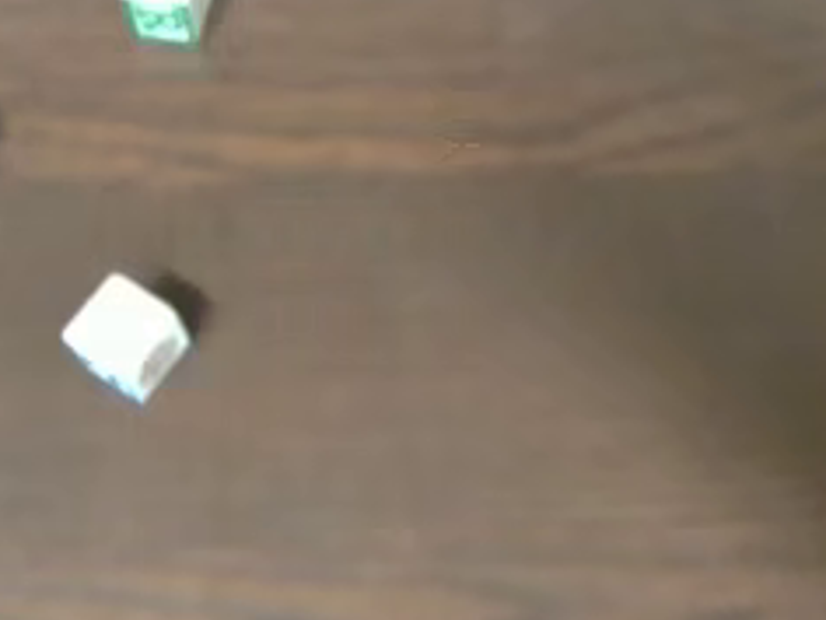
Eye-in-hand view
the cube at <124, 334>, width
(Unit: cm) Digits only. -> 3.9
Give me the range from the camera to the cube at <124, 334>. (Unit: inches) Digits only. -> 16.2
